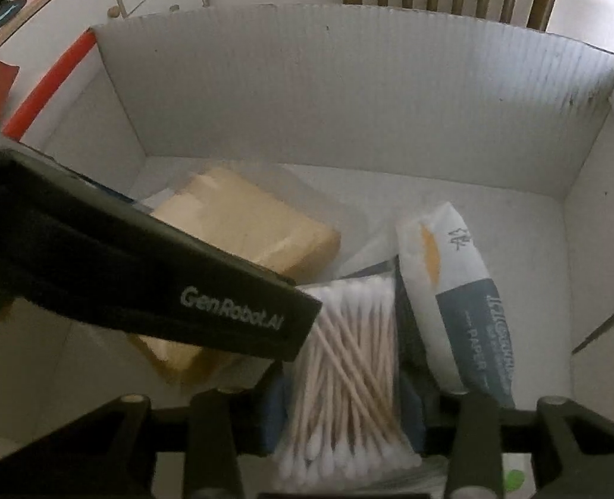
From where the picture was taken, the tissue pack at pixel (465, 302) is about 0.139 meters away.
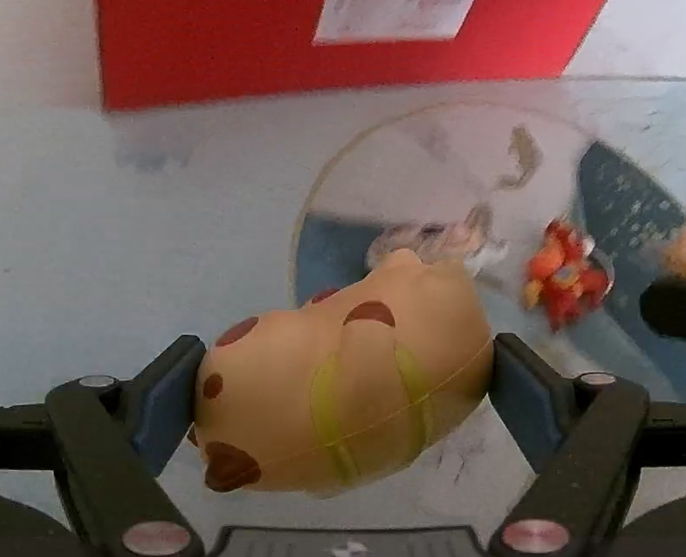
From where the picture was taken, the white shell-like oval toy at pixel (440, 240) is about 0.253 meters away.
